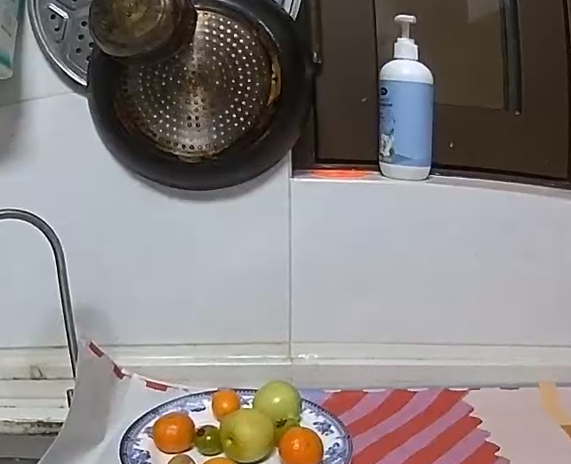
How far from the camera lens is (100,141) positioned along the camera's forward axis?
56.5 cm

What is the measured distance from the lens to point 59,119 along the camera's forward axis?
559 mm

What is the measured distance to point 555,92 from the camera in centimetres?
64.0

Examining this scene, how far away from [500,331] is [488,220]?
0.134 metres

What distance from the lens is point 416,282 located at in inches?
23.81

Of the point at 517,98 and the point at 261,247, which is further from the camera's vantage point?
the point at 517,98

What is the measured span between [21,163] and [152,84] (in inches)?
7.15

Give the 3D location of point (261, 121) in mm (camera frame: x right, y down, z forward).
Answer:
(-21, -109, 529)

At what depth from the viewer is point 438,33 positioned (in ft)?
2.114

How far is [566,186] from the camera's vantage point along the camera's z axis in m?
0.658

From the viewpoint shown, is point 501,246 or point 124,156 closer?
point 124,156

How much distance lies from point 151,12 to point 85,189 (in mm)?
219

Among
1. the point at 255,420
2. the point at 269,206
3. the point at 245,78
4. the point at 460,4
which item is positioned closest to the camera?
the point at 255,420

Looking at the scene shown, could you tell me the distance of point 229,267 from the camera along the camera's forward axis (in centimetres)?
59.4

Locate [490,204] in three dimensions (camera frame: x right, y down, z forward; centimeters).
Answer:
(23.0, -4.2, 59.2)

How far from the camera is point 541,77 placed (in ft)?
2.088

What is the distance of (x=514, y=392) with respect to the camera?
1.969ft

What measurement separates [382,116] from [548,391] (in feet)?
1.242

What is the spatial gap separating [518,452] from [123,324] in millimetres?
456

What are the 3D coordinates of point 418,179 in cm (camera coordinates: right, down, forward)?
(14.7, -6.4, 60.0)

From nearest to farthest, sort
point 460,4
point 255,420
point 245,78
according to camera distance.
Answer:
point 255,420
point 245,78
point 460,4

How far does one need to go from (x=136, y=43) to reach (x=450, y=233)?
37.8 centimetres

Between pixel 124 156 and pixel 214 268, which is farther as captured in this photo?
pixel 214 268
